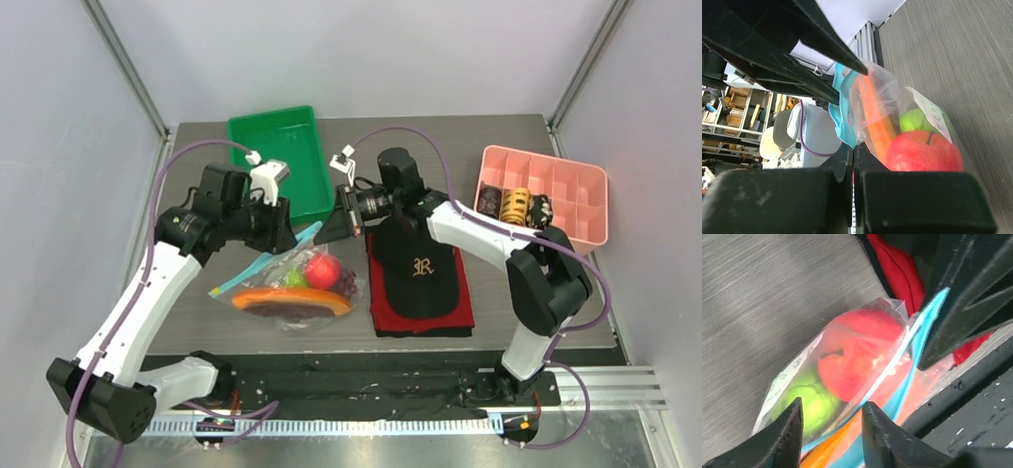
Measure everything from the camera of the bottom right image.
Operator: What's the depth of the apple seen at (863, 349) in this frame in cm?
Robot: 22.6
Operator: Who's farther from the camera here, point (828, 379) or point (716, 431)?
Robot: point (716, 431)
Operator: how far away is point (720, 392) from the camera in this shot
(in cm)
Robot: 32.7
Operator: Depth order question: does point (718, 440) come after point (907, 434) going away from the camera?
Robot: yes
Operator: Please verify whether the lens is less than 60 cm from point (879, 251).
Robot: yes
Operator: Please tell me the depth of point (879, 447) as seen from the camera. (in cm)
Robot: 9.7
Operator: What's the spatial distance between the apple seen at (863, 349) and point (720, 392) in cm?
Robot: 19.3
